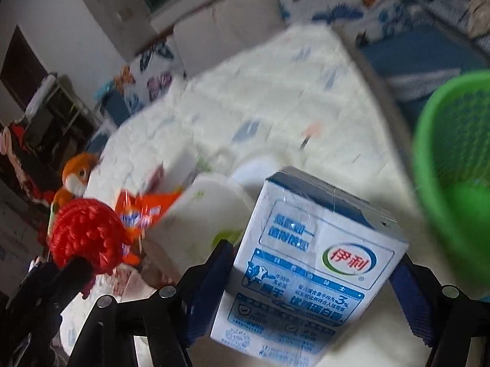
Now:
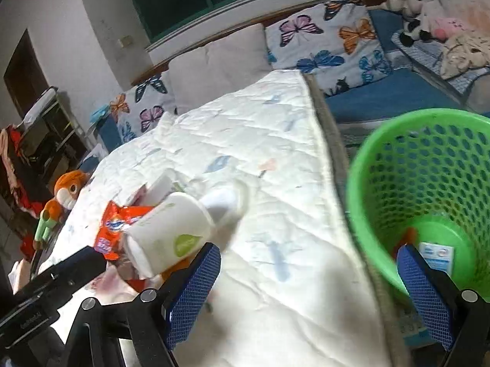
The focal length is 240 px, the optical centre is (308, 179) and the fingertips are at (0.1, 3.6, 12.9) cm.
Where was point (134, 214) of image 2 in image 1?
[152, 205]
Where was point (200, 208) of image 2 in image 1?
[235, 192]
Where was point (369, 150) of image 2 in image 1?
[432, 115]
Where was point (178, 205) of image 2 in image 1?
[208, 193]
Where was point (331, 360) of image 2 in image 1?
[404, 363]
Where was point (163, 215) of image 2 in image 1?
[190, 208]
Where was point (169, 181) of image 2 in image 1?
[190, 159]
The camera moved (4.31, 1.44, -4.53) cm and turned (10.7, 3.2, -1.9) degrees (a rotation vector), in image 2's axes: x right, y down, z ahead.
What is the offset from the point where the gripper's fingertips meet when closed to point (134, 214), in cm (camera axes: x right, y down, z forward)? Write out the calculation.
Same point in image 1: (152, 205)
Lens distortion: too large to triangulate
Estimated depth ~ 23.7 cm
Right of the camera ~ -21.6 cm
Down from the camera ~ 4.3 cm
Offset = (right, down, depth) - fingertips = (-21.6, 4.3, 23.7) - (0.1, 3.6, 12.9) = (-21.7, 0.7, 10.8) cm
Between the fingers? no
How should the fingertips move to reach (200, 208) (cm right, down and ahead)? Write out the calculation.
Same point in image 1: (235, 192)
Lens distortion: small
With the camera's turn undone = (235, 192) rotated by (-10.7, -3.2, 1.9) degrees = (217, 236)
Shift in y = 236 - 208 = 28 px
Pixels from centre = 236 - 179 = 57 px
Depth = (focal length * move down - pixels from centre * move ahead) / shift = (240 * 1.44 - 57 * (-4.53)) / 28 = (345.6 - (-258.21)) / 28 = 603.81 / 28 = 21.6 cm
Right of the camera ~ -10.6 cm
Down from the camera ~ 2.8 cm
Offset = (right, down, depth) - fingertips = (-10.6, 2.8, 21.6) - (0.1, 3.6, 12.9) = (-10.7, -0.8, 8.7) cm
Between the fingers? no
